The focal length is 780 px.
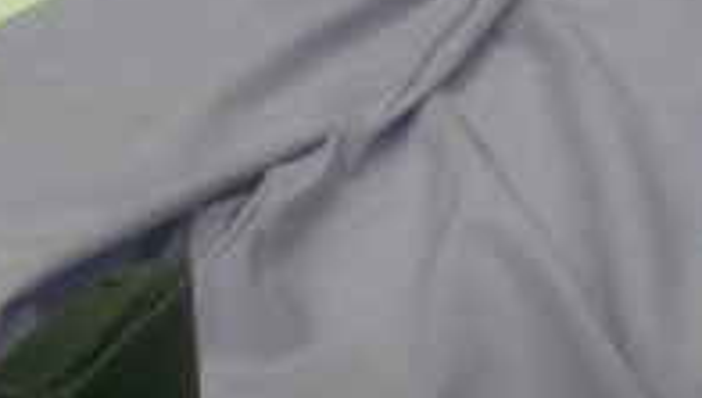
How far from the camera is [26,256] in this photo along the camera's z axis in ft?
0.816

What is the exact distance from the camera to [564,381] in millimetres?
193

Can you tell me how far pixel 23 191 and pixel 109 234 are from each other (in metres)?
0.044

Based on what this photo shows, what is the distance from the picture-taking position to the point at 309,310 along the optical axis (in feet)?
0.723

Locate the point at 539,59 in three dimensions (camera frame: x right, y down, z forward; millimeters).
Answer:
(73, -54, 301)

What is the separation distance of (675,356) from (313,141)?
0.141 meters

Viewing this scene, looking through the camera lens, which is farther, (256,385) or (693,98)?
(693,98)

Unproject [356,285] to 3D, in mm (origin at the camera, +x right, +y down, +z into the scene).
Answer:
(2, 25, 225)

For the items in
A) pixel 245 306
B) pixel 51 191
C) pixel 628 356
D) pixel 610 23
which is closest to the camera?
pixel 628 356

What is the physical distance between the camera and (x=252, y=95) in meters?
0.302

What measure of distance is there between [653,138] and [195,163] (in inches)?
6.20

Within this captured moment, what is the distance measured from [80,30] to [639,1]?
0.779ft

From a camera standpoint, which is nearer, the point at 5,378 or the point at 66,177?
the point at 5,378

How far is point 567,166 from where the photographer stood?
10.00 inches

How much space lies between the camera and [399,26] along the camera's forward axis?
33.1cm

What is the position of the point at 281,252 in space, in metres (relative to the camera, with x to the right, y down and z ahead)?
(-0.021, 0.017, 0.238)

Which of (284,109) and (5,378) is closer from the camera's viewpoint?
(5,378)

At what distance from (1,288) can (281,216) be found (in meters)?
0.085

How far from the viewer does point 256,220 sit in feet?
0.820

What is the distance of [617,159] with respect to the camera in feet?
0.825

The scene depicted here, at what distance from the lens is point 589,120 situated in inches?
10.59

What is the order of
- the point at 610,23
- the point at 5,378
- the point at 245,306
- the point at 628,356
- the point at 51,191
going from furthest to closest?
the point at 610,23 > the point at 51,191 > the point at 245,306 > the point at 628,356 > the point at 5,378

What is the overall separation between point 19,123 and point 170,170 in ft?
0.228
